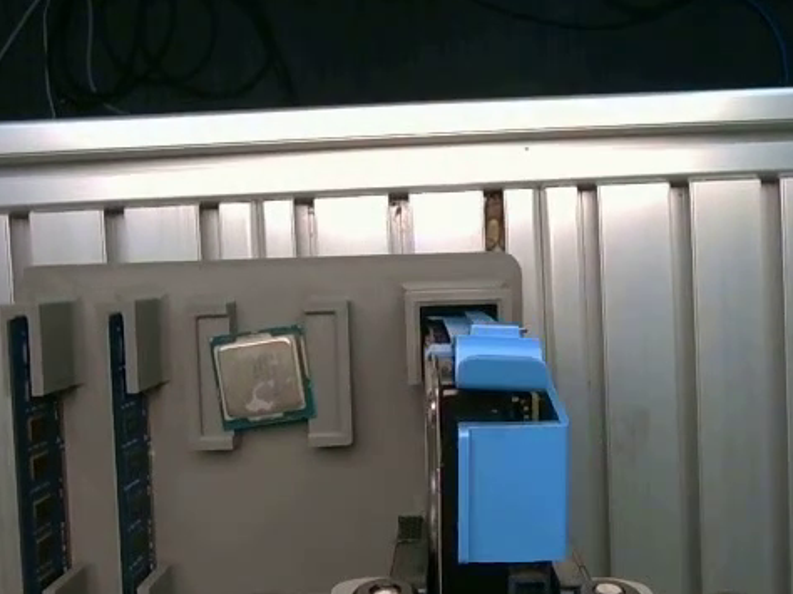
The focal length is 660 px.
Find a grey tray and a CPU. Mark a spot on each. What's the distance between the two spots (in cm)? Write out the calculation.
Grey tray: at (352, 501), depth ≈ 27.3 cm
CPU: at (265, 377), depth ≈ 25.8 cm
Gap across the image ≈ 6.2 cm
Depth gap = 27.3 - 25.8 = 1.5 cm
Straight-line distance = √(gap across the image² + depth gap²) = √(6.2² + 1.5²) = 6.4 cm
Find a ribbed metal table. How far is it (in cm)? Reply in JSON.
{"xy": [752, 384], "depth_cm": 28.6}
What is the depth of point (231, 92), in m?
1.095
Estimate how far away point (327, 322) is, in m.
0.262
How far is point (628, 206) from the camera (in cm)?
28.2
